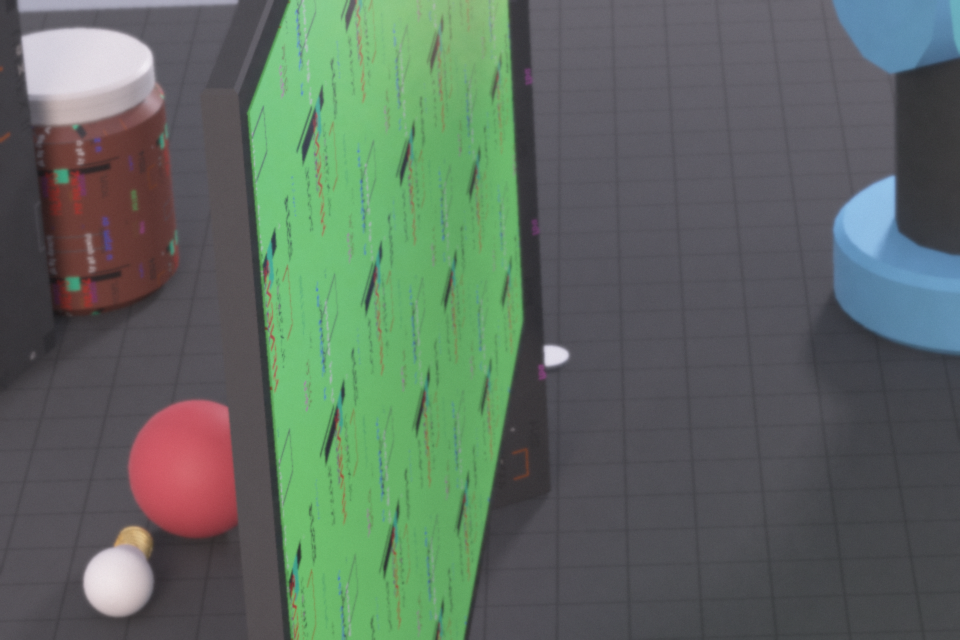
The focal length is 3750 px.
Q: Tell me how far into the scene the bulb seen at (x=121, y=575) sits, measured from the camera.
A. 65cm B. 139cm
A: B. 139cm
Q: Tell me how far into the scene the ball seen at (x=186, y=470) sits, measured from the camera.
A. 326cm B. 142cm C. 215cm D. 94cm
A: B. 142cm
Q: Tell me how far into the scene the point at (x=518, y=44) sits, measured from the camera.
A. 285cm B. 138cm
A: B. 138cm
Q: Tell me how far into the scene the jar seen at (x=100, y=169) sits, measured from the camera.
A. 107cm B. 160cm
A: B. 160cm
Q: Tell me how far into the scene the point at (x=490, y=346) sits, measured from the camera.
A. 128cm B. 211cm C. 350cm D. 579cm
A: A. 128cm
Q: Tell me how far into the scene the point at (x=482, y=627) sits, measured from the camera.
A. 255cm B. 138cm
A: B. 138cm
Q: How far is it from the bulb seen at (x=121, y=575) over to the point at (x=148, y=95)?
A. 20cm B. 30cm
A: B. 30cm
